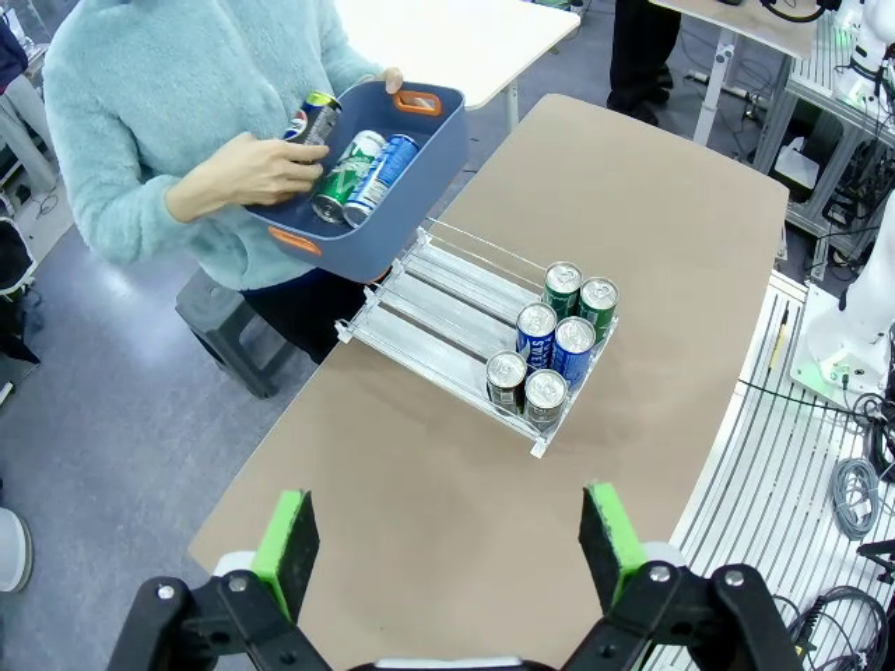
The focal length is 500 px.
1. The gripper is over the dark can at <315, 119> and must go to the blue can at <576, 334>. Which way across the image should it move, left or right?
a) left
b) right
b
2. If the wrist camera rolled 180 degrees about its lens axis, on which side of the dark can at <315, 119> would the green can at <564, 278> appear, right or left?
a) left
b) right
a
